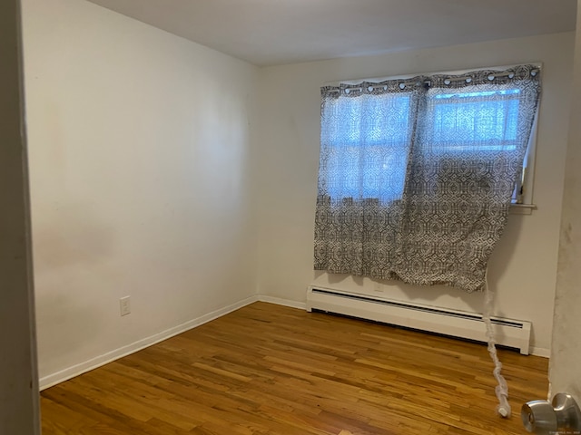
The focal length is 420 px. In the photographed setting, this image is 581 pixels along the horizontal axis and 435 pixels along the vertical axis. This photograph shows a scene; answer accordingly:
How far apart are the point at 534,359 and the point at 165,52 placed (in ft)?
11.7

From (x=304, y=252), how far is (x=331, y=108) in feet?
4.59

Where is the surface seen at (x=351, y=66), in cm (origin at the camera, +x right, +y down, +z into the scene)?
(55, -135, 377)

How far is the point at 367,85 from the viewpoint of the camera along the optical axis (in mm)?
3623

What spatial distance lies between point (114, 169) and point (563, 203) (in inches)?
109

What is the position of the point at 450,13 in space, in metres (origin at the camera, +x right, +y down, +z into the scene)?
(1.01, -1.29, 2.65)

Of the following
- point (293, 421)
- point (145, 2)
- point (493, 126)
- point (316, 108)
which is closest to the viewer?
point (293, 421)

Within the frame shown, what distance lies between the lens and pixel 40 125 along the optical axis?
2.40m

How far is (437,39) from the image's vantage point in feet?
10.4

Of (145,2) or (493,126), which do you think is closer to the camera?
(145,2)

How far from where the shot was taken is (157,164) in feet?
10.4

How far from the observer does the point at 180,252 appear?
3.44m

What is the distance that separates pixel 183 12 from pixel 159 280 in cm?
194

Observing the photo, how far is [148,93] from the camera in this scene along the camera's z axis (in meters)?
3.05

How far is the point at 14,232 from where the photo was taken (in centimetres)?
43

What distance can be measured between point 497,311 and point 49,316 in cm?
319

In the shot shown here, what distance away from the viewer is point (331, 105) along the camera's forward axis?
12.5 ft

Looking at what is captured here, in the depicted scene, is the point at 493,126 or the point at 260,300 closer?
the point at 493,126

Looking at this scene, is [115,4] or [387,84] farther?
[387,84]

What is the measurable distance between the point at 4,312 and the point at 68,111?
2.49m

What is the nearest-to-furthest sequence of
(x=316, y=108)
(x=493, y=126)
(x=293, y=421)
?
(x=293, y=421) < (x=493, y=126) < (x=316, y=108)

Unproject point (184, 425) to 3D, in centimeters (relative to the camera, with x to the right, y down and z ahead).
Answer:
(-54, 107, 215)

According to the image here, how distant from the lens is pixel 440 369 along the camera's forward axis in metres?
2.84
